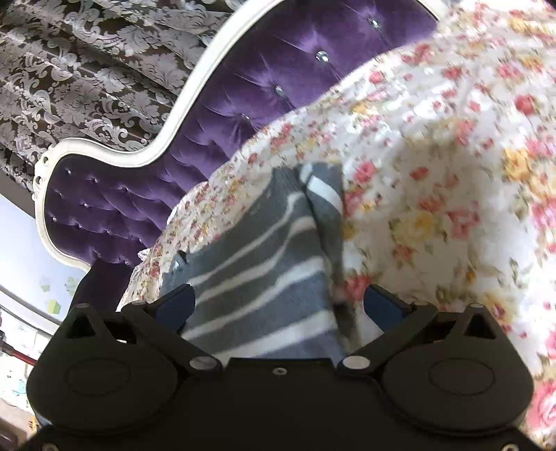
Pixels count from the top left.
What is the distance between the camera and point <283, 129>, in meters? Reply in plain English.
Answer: 0.408 m or so.
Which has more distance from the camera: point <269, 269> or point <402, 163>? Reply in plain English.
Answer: It's point <269, 269>.
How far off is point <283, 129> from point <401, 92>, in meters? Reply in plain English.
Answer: Somewhere around 0.216 m.
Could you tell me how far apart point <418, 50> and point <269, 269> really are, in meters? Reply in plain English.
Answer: Roughly 0.335 m in a straight line.
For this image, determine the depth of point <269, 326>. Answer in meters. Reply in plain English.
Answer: 0.191 m or so.
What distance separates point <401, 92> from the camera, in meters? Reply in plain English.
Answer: 0.235 m from the camera.
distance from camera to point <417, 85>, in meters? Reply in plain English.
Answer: Maybe 0.220 m.
